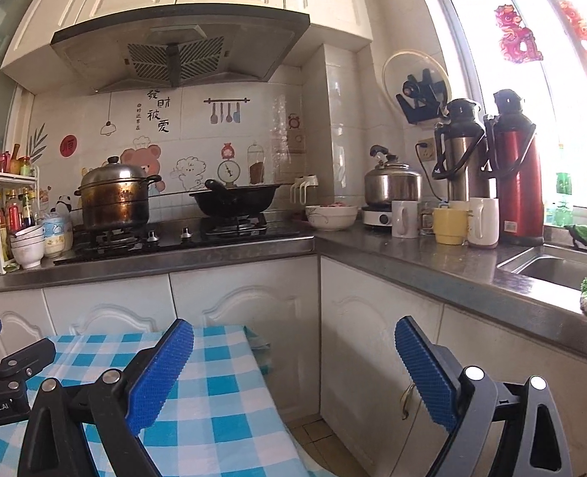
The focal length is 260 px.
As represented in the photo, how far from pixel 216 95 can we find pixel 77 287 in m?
0.985

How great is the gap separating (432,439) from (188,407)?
455 millimetres

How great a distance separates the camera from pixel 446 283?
31.5 cm

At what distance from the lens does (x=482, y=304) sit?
25.8 centimetres

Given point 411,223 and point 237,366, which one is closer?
point 237,366

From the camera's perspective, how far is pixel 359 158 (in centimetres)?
105.0

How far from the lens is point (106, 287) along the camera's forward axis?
53.1cm

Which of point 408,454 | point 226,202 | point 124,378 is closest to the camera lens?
point 124,378

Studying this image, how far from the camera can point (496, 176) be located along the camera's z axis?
0.488m

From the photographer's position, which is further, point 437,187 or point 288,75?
point 288,75

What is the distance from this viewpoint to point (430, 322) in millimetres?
366

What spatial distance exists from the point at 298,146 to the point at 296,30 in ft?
1.967

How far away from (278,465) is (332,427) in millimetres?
645

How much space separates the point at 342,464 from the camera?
0.623m

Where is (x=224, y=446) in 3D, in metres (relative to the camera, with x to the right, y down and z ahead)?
(-0.098, 0.288, 0.265)

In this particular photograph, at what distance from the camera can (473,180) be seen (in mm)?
596

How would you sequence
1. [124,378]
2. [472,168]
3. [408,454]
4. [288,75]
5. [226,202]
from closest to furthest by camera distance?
[124,378] → [408,454] → [472,168] → [226,202] → [288,75]

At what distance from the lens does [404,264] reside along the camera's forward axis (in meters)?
0.395

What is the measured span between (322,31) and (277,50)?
21.5cm

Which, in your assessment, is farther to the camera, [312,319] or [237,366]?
[312,319]

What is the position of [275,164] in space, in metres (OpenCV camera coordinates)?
(-0.088, -0.351, 1.192)

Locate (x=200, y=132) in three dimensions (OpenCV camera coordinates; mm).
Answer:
(-417, -480, 1046)

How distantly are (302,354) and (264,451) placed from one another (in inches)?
20.19
